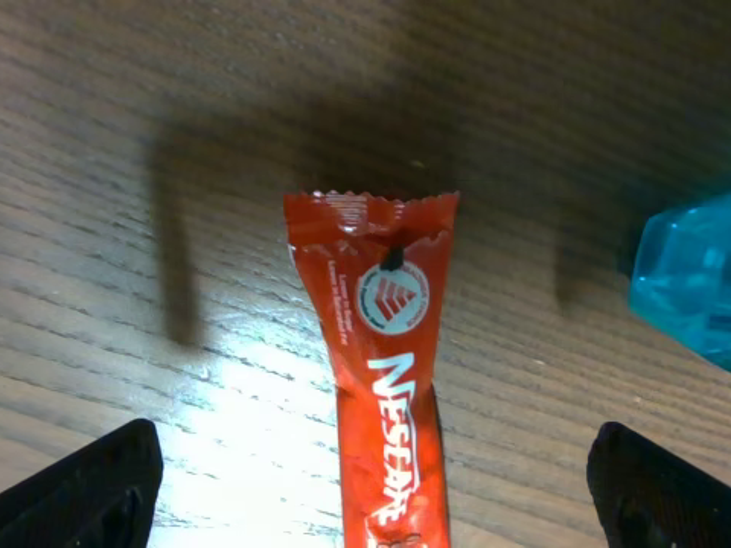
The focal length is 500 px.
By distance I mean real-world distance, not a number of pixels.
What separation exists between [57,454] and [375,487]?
0.254ft

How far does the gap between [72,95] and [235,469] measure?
0.302 feet

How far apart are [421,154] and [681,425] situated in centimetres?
10.3

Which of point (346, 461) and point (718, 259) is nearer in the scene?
point (718, 259)

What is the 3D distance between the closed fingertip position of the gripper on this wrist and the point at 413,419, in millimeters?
19

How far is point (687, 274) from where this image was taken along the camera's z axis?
0.10 m

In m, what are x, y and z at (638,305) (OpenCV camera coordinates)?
(0.063, 0.007, 0.112)

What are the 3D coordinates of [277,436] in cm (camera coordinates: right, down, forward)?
(-2.2, 4.0, 12.3)

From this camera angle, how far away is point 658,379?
12.6cm

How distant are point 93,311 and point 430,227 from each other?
0.08 meters

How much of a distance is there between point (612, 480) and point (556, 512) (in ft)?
0.20

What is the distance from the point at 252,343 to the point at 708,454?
0.420 ft

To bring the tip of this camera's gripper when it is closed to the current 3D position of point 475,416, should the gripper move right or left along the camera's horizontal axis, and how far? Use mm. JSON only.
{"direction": "right", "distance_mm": 28}

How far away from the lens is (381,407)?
0.354 feet

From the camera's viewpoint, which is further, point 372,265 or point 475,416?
point 475,416

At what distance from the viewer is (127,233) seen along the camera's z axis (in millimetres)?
105

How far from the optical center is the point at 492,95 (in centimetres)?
10.2

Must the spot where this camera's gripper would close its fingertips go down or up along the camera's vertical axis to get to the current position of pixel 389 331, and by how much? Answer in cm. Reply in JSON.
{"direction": "up", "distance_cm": 2.2}

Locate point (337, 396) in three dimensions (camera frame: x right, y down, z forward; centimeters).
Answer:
(-0.6, 2.8, 11.4)

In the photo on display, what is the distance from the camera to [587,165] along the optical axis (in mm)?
108

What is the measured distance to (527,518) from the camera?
137mm

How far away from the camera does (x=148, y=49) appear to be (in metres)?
0.10

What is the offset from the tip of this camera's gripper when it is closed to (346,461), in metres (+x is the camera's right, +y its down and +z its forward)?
(-0.005, 0.010, 0.021)

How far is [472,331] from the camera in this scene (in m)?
0.12
